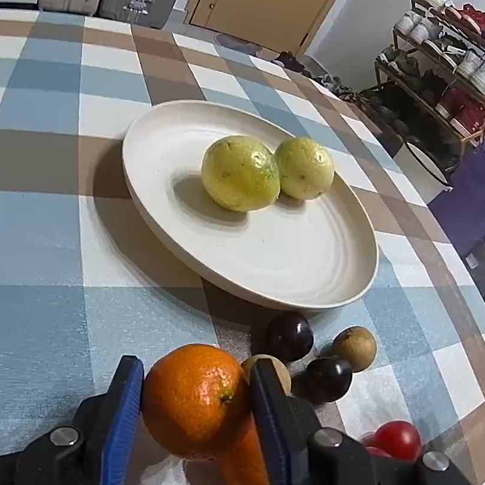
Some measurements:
Prompt: one word, left or right: which side of the plate at x=311, y=255 is the orange at x=198, y=389 on in the picture?
Response: Left.

Prompt: If someone dragged the large green speckled fruit at x=241, y=174 to the orange at x=198, y=389, would that drag bring the object closer to the camera or farther from it?
Response: Closer.

Prompt: Getting the shoe rack at x=443, y=67 to the large green speckled fruit at x=241, y=174 means moving it which way on screen, right or left?
Response: Left.

